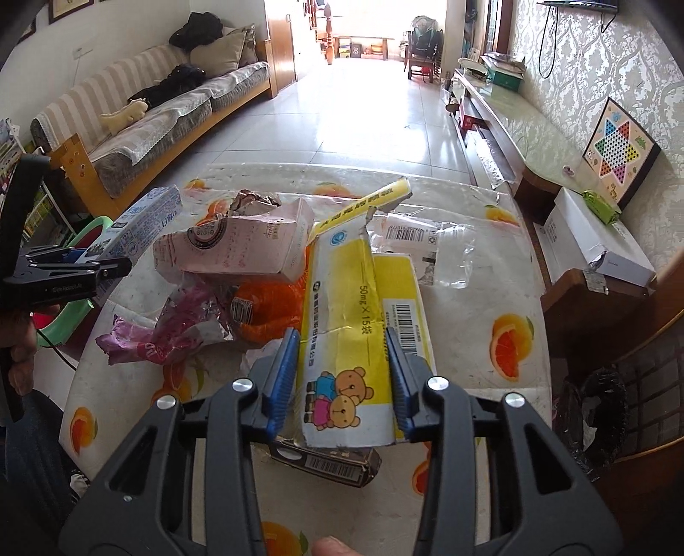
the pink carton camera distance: 18.2cm
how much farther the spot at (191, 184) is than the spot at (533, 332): 17.4cm
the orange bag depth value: 19.0cm
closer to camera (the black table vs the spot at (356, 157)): Not in frame
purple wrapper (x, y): (171, 325)
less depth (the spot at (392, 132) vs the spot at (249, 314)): The spot at (249, 314)
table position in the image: (492, 300)
